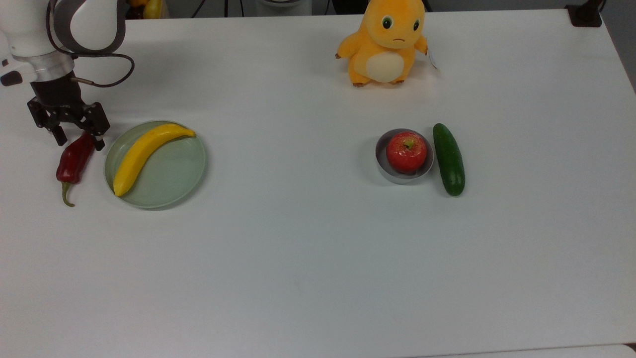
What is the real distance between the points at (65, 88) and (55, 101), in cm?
3.1
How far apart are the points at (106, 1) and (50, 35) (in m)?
0.144
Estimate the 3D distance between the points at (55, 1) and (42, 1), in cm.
3.3
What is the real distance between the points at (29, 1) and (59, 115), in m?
0.232
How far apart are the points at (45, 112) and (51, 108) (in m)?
0.049
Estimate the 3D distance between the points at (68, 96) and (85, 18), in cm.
19.9
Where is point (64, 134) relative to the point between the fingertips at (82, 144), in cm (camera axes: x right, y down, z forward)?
-3.8, -2.1, 0.2
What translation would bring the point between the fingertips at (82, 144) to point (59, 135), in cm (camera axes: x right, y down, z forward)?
-3.9, -1.8, -1.3
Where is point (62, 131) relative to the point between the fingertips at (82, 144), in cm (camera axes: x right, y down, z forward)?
-3.7, -2.7, -0.6
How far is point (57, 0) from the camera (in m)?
0.685
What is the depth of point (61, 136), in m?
0.907
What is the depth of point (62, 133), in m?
0.909
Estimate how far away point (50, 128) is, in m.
0.880
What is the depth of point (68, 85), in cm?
79.9
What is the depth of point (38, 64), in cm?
74.3
